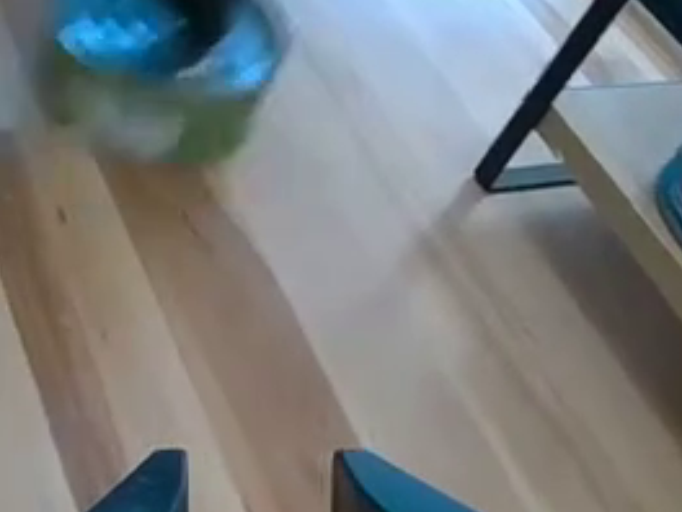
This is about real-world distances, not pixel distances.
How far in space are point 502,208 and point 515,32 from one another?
14.0 cm

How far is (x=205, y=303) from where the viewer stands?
259 millimetres

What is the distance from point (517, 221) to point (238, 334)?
0.143 meters

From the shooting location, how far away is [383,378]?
0.883 feet

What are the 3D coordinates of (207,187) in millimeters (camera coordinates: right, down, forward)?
(-47, -24, 293)

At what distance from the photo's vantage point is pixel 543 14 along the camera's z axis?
47.9 centimetres

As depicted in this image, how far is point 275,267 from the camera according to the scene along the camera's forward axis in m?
0.281

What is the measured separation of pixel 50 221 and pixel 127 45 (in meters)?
0.061

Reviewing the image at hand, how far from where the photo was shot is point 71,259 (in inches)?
9.80

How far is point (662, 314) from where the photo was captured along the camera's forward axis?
348mm

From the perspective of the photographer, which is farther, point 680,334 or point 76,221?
point 680,334

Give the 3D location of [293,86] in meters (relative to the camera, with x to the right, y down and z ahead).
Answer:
(-0.021, -0.069, 0.351)

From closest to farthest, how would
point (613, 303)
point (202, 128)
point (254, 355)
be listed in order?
point (254, 355)
point (202, 128)
point (613, 303)

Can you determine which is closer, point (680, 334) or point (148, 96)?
point (148, 96)

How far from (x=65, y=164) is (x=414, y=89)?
0.170m

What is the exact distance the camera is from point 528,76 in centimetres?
42.9

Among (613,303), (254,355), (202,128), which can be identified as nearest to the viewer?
(254,355)

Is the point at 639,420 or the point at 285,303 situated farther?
the point at 639,420

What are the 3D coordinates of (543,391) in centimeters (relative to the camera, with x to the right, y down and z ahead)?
(6.7, 4.6, 29.4)

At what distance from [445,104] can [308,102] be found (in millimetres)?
68

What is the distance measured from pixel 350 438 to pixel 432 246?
0.315 ft

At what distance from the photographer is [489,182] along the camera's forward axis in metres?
0.353

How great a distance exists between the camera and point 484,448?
0.267m
